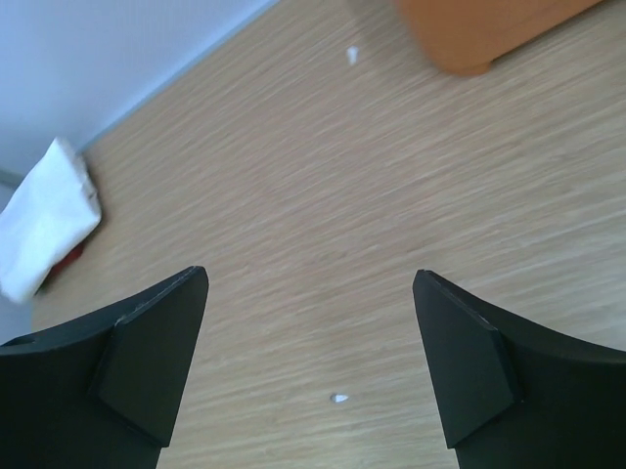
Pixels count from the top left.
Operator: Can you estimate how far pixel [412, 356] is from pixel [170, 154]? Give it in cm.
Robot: Approx. 52.2 cm
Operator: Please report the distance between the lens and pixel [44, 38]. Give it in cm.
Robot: Approx. 63.6 cm
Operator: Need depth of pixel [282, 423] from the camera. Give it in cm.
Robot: Approx. 43.5 cm
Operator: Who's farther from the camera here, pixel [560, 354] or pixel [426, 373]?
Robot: Pixel [426, 373]
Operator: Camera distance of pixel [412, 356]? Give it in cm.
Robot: Approx. 38.1 cm
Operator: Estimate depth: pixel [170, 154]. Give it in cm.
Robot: Approx. 66.8 cm
